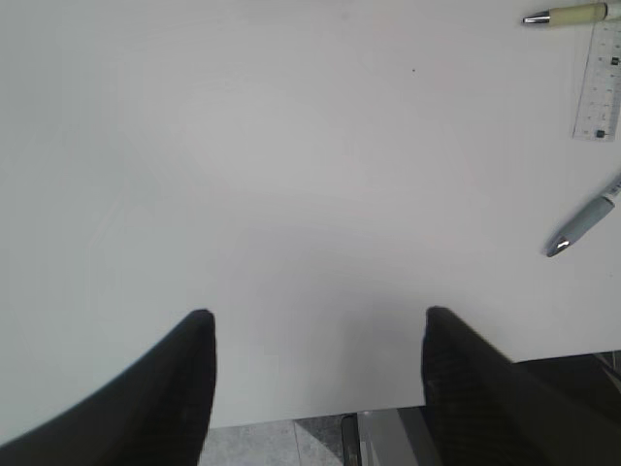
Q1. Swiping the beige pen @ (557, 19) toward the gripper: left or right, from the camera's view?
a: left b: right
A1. a

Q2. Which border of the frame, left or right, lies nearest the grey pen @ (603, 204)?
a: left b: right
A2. b

